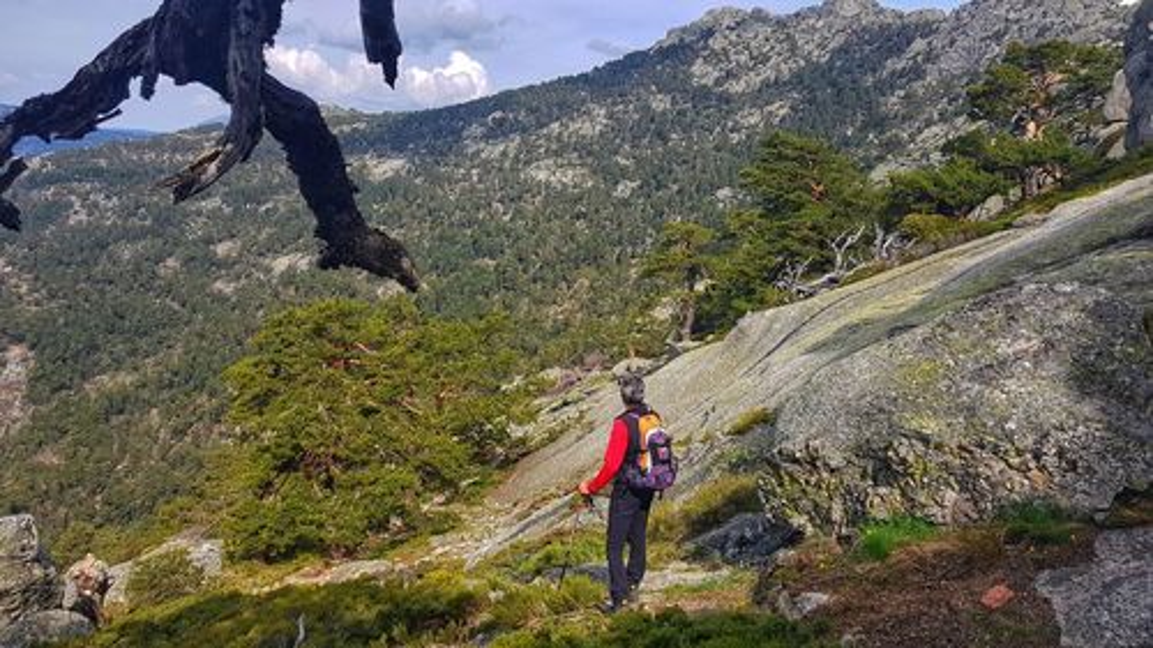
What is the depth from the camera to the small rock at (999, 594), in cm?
748.4
